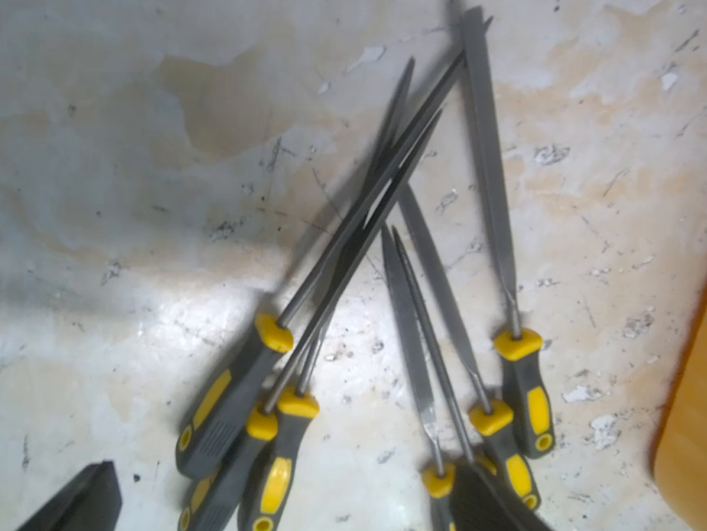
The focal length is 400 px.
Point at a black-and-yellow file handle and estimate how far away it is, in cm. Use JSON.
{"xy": [217, 417], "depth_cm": 13.6}
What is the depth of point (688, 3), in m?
0.144
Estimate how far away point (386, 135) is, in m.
0.135
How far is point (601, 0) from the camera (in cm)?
13.7
